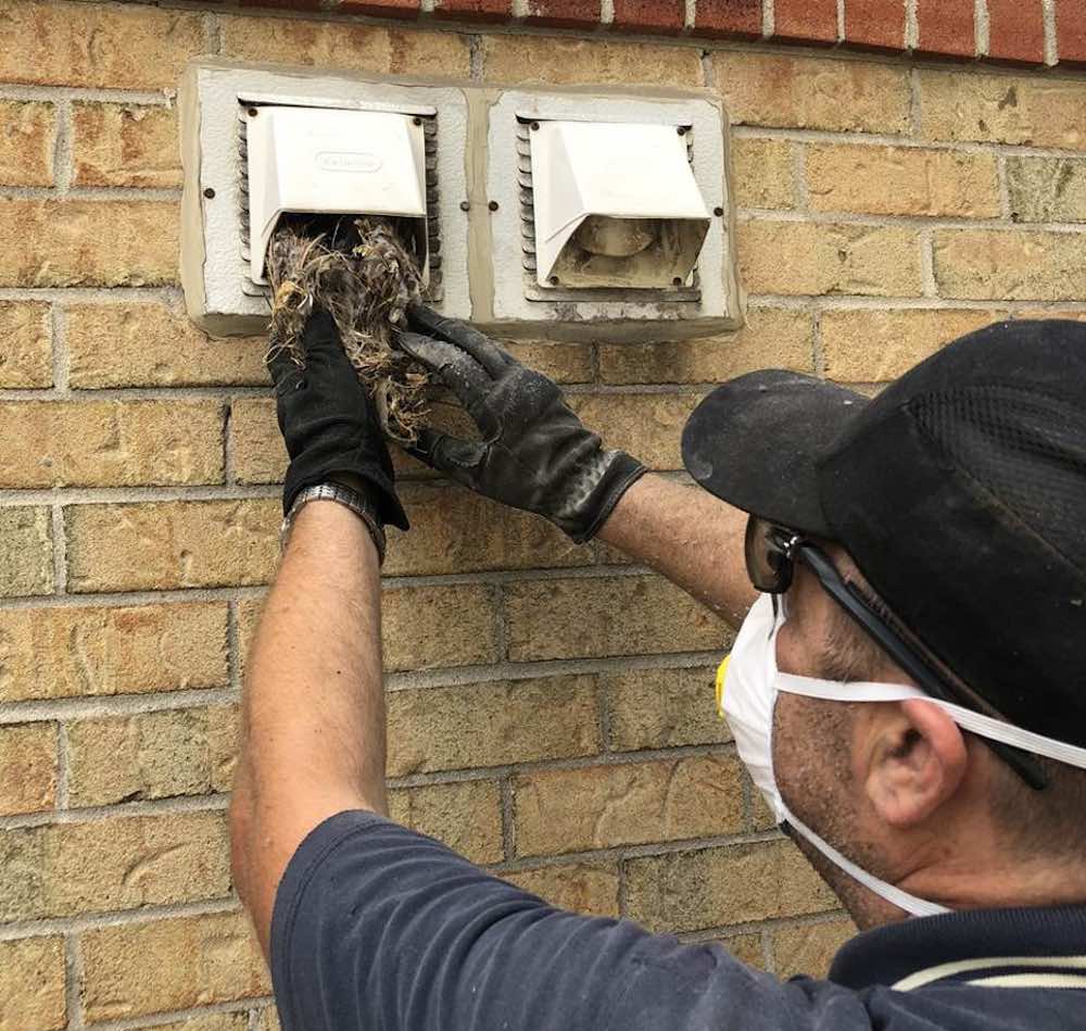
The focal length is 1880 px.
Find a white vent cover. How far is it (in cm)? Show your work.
Pixel: (331, 168)
Endpoints: (247, 177), (425, 160)
Size in pixels = sqrt((425 - 247)^2 + (177 - 160)^2) = 179 px
Actual size ≈ 13.5 cm
Depth = focal length * actual size / size in pixels = 1880 * 13.5 / 179 = 141.8 cm
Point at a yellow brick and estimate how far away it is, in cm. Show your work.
Pixel: (345, 47)
Endpoints: (224, 36), (469, 58)
Size in pixels = sqrt((469 - 224)^2 + (58 - 36)^2) = 246 px
Actual size ≈ 19.4 cm
Depth = focal length * actual size / size in pixels = 1880 * 19.4 / 246 = 148.3 cm
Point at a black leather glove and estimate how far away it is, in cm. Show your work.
Pixel: (516, 431)
Endpoints: (409, 327), (605, 518)
Size in pixels = sqrt((605 - 409)^2 + (518 - 327)^2) = 274 px
Actual size ≈ 21.1 cm
Depth = focal length * actual size / size in pixels = 1880 * 21.1 / 274 = 144.8 cm
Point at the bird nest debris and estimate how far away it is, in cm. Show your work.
Pixel: (354, 302)
Endpoints: (308, 217), (417, 437)
Size in pixels = sqrt((417 - 308)^2 + (437 - 217)^2) = 246 px
Actual size ≈ 18.6 cm
Depth = focal length * actual size / size in pixels = 1880 * 18.6 / 246 = 142.1 cm
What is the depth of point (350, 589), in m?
1.339
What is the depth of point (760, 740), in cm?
125.8
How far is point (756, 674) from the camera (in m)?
1.260
